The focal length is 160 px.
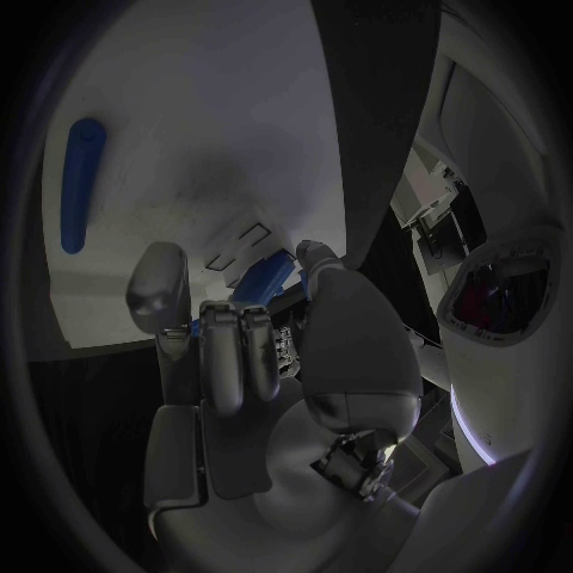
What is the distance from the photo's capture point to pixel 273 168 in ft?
0.283

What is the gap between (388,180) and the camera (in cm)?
14.6

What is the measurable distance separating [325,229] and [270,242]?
0.297 feet

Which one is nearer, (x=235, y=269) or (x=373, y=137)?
(x=373, y=137)

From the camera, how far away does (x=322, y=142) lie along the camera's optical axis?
0.268ft

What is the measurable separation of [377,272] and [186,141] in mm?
1274

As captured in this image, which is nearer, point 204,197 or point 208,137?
point 208,137

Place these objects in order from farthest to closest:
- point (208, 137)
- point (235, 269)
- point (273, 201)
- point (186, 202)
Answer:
1. point (235, 269)
2. point (273, 201)
3. point (186, 202)
4. point (208, 137)

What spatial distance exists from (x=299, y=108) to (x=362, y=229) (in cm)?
23.2

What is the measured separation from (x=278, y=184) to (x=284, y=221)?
0.041 meters

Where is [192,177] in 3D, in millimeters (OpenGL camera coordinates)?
(-46, 44, -67)

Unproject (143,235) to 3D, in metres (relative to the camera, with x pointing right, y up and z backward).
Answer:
(-0.087, 0.025, -0.076)

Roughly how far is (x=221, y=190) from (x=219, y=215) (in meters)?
0.019

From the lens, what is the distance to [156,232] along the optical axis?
0.081 m

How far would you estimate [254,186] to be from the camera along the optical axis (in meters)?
0.092

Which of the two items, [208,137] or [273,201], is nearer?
[208,137]

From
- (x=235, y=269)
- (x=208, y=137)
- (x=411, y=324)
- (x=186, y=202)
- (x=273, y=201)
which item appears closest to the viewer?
(x=208, y=137)

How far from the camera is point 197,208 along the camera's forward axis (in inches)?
3.33

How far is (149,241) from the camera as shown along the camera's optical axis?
0.274ft

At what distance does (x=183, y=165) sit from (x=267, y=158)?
0.148ft

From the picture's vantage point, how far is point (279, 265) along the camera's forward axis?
0.140 meters

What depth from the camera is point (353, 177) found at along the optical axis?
122 mm

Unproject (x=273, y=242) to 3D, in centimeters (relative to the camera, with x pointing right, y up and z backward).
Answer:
(-0.7, 2.9, -13.0)
